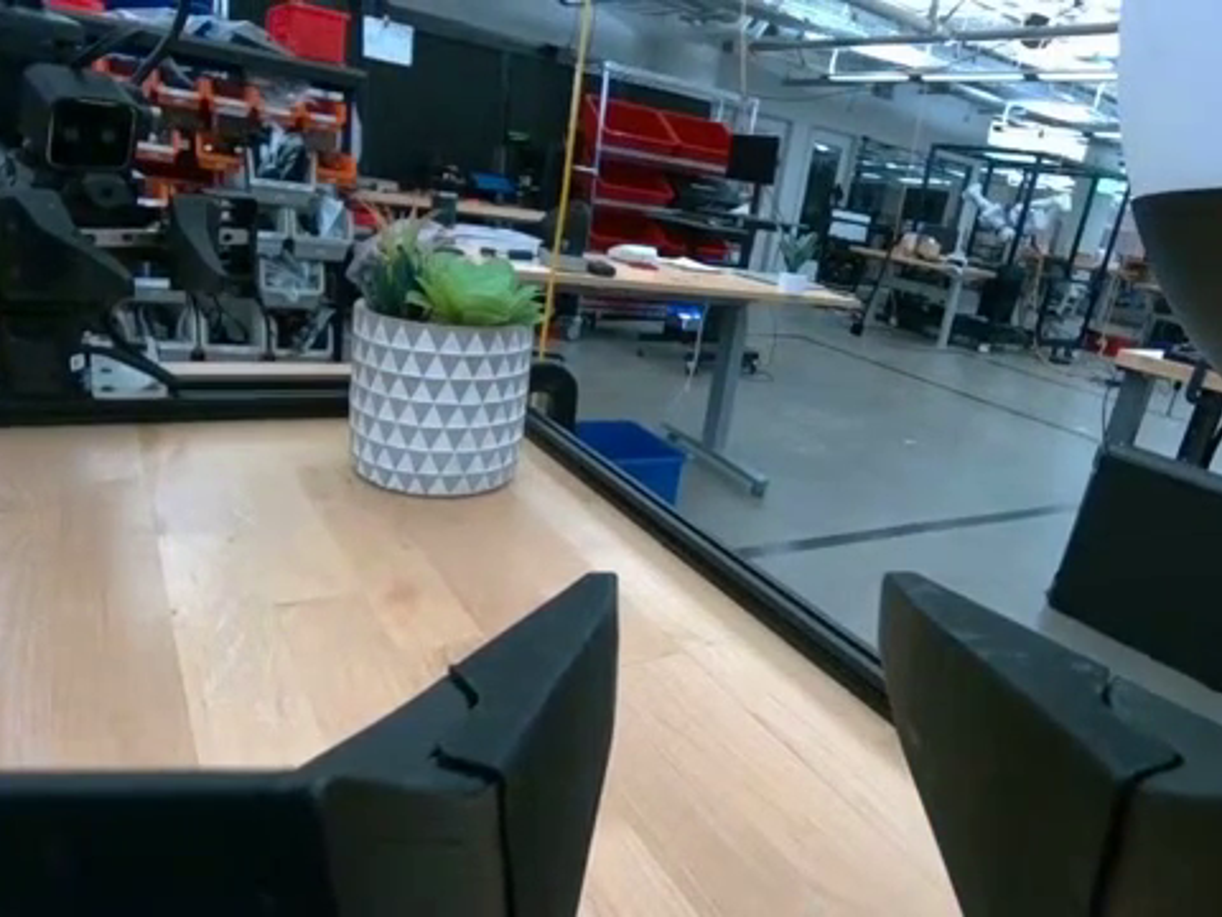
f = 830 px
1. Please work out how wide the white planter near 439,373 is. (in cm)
12.4 centimetres
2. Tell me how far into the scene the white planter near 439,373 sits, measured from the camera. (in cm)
56.2 centimetres
